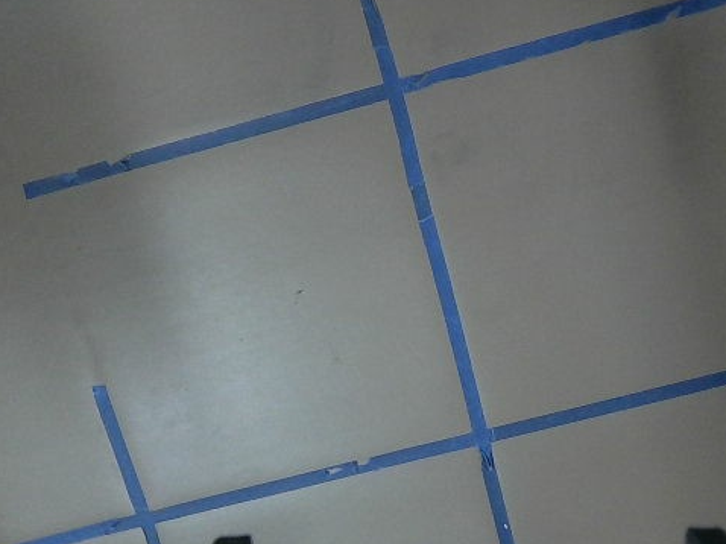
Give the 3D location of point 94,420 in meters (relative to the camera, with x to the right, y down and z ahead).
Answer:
(-0.185, 0.103, 0.501)

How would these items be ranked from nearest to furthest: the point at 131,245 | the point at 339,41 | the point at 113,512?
1. the point at 339,41
2. the point at 131,245
3. the point at 113,512

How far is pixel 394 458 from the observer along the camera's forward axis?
0.489 metres

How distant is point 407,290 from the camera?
469 mm

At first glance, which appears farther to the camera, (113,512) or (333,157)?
(113,512)

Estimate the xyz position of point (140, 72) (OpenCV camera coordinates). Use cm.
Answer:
(-14.0, -12.6, 46.1)

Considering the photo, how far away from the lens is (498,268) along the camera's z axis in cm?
46.2

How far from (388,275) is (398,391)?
0.080m

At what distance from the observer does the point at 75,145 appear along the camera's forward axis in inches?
18.57

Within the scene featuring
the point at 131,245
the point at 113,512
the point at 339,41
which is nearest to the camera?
the point at 339,41

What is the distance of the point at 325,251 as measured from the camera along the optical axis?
47.0cm

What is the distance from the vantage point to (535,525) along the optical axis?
1.603 ft

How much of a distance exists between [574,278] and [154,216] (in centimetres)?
28.0

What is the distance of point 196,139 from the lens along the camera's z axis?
0.465m

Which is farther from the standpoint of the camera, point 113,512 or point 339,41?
point 113,512

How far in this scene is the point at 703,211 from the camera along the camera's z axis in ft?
1.461

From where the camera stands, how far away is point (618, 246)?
0.453m

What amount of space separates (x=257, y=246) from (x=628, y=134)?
25.0cm

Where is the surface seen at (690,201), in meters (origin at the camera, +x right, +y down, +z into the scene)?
(0.211, -0.046, 0.445)

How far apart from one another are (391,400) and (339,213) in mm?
132

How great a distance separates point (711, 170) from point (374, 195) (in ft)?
0.712

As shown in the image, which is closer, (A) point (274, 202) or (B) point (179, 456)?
(A) point (274, 202)

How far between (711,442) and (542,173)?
8.68 inches
